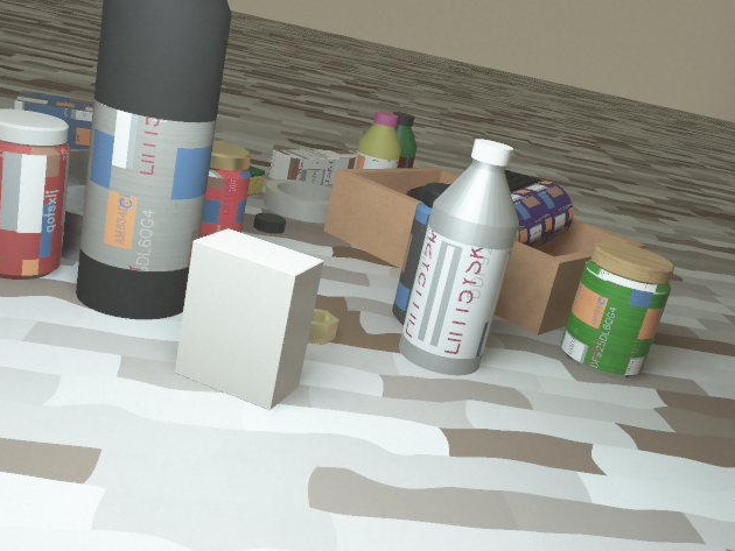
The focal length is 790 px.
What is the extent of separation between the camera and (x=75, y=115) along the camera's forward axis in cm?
93.9

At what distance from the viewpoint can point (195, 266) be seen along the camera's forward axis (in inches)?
20.26

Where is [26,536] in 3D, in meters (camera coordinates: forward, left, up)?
(0.372, 0.158, -0.121)

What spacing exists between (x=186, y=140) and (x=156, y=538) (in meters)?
0.293

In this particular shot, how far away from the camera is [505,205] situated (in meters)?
0.597

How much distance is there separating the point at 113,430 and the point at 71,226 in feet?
0.897

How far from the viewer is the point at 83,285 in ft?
2.006

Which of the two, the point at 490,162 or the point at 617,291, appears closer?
the point at 490,162

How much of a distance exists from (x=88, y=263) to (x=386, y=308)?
268 millimetres

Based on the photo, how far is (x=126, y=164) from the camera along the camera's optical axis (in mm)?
567

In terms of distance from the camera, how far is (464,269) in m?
0.598

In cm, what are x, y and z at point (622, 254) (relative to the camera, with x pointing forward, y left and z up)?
(67.9, -22.2, 1.8)

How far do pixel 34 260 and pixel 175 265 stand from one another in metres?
0.116

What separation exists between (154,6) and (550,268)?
0.411 meters

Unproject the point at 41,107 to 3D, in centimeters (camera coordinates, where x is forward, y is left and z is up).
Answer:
(92.6, 37.6, 19.4)

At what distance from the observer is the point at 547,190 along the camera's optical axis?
0.853 meters

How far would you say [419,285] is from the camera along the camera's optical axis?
2.052ft

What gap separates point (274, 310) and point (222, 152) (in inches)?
9.76

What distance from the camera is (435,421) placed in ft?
1.814
